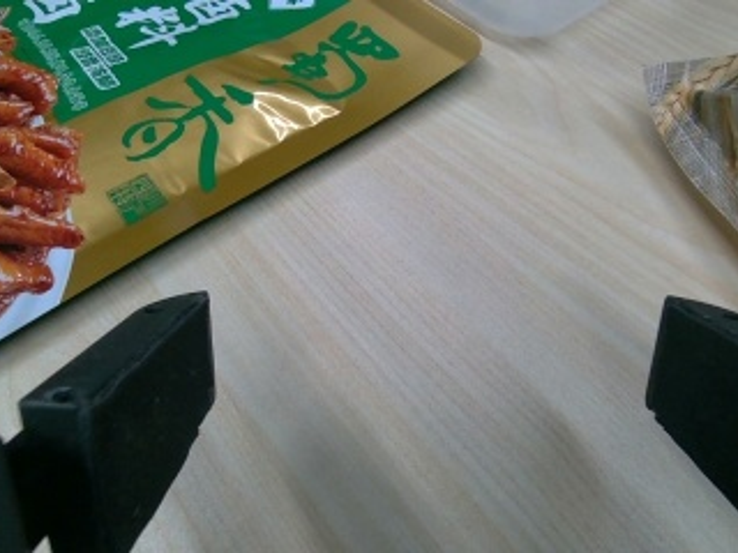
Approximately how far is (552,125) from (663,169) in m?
0.04

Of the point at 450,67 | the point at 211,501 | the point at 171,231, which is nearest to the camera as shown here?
the point at 211,501

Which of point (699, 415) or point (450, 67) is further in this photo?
point (450, 67)

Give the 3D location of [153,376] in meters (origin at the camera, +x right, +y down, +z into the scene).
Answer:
(-0.030, 0.014, 0.070)

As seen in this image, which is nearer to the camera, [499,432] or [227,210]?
[499,432]

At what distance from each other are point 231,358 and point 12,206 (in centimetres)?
8.0

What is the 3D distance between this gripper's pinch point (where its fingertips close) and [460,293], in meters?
0.03

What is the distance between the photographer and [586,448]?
0.374ft

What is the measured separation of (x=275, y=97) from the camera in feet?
0.55

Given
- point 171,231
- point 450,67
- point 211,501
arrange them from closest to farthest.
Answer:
point 211,501 < point 171,231 < point 450,67

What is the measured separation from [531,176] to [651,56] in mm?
79

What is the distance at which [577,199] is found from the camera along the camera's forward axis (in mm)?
151

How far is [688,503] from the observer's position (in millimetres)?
107

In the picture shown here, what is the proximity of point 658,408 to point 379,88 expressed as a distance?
13.2 cm

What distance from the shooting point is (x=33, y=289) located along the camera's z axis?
5.32 inches

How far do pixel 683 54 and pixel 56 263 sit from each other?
0.22m

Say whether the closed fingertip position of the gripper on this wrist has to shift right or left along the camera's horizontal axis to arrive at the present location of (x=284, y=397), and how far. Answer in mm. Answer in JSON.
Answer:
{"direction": "left", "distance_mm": 32}

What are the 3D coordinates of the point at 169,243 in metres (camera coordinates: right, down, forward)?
(-0.059, -0.010, 0.150)

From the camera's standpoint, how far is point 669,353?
8.2 centimetres

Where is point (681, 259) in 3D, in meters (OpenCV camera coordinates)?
(0.088, -0.005, 0.138)

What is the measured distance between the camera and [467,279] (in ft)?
0.46

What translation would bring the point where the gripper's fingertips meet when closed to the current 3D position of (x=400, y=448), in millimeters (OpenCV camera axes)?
(-4, 33, 4)

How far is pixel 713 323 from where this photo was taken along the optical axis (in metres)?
0.07

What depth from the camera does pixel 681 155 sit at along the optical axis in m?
0.14

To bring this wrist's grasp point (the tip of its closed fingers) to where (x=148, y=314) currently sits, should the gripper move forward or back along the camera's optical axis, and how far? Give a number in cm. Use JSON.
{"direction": "back", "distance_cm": 3.1}

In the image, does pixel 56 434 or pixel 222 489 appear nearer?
pixel 56 434

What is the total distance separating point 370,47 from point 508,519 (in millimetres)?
158
